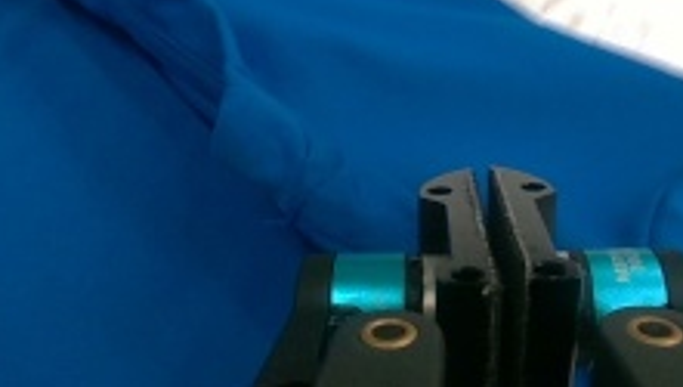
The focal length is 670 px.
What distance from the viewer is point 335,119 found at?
0.559ft

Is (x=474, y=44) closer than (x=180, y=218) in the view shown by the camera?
No

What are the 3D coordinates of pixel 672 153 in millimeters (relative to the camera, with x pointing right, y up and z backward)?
(84, 10, -163)

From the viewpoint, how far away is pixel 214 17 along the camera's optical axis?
182mm

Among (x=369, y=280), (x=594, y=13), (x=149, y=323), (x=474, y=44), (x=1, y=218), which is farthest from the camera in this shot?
(x=594, y=13)

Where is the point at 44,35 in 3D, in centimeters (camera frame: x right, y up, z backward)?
(-8.1, 4.3, -19.7)

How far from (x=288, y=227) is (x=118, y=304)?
0.04 m

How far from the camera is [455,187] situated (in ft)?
0.36

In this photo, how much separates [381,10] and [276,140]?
0.07m

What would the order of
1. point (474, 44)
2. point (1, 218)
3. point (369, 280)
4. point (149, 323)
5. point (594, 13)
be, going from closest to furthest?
point (369, 280), point (149, 323), point (1, 218), point (474, 44), point (594, 13)

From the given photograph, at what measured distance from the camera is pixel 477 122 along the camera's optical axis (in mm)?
172

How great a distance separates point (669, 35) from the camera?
0.20 metres

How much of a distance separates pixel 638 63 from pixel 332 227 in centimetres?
10.1

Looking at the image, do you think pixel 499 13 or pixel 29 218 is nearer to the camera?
pixel 29 218

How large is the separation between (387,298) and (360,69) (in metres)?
0.10

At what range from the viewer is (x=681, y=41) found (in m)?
0.20

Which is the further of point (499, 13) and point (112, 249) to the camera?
point (499, 13)

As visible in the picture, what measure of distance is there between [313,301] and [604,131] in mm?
112

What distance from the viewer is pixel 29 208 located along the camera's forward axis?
160mm

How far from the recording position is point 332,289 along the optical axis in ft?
0.29

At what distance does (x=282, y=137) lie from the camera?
0.14 m

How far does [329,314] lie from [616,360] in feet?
0.12

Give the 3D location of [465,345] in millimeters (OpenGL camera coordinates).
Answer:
(16, -19, -82)
